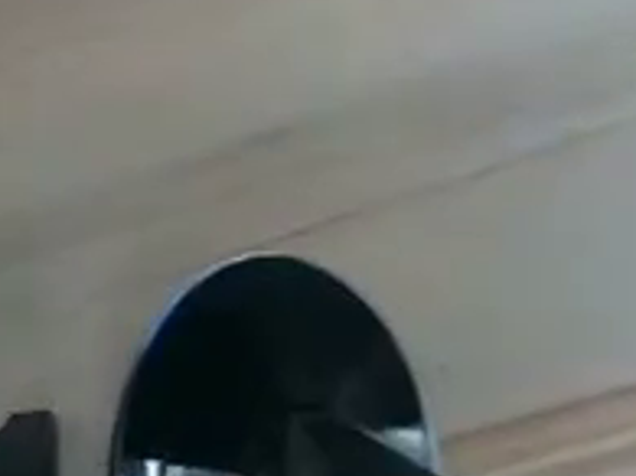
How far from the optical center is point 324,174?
0.093m

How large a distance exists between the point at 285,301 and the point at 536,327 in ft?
0.084

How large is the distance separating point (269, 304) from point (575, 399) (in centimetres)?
3.5

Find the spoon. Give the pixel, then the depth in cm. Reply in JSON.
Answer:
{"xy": [265, 467], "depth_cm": 10.3}

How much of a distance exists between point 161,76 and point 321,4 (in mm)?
14

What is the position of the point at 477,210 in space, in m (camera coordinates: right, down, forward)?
(0.013, -0.002, 0.099)

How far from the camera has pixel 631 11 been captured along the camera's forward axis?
0.306ft

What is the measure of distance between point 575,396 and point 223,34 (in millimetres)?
52

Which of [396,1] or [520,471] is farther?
[520,471]

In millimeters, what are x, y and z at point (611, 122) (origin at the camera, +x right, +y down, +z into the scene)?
(24, -10, 98)

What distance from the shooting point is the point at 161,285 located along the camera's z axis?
94mm

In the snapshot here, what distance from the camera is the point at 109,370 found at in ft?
0.317

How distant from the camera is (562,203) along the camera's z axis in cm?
10.0

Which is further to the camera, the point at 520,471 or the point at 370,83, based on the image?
the point at 520,471

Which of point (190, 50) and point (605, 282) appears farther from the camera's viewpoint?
point (605, 282)

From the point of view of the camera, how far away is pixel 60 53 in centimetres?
8.3

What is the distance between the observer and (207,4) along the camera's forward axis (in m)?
0.084

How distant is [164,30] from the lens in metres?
0.084
